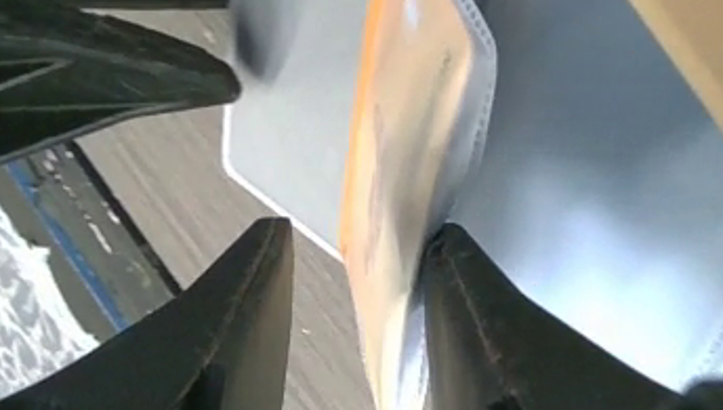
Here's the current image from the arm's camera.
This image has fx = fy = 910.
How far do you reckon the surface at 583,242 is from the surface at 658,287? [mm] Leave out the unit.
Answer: 15
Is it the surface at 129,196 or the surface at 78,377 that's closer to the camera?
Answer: surface at 78,377
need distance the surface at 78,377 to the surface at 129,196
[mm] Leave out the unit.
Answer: 255
